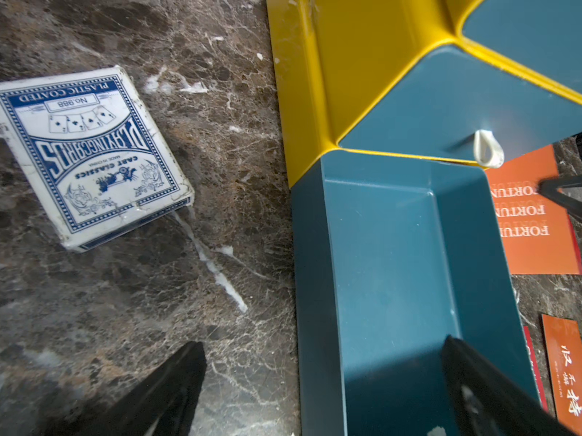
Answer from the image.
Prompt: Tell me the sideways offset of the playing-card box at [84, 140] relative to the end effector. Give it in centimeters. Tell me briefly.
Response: Estimate: 13.4 centimeters to the left.

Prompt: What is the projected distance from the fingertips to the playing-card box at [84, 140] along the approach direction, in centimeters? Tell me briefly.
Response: 7.9 centimeters forward.

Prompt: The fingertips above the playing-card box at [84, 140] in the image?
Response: No.

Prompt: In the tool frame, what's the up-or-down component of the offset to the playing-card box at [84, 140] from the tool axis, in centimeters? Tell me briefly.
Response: The playing-card box at [84, 140] is 5.9 centimeters up.

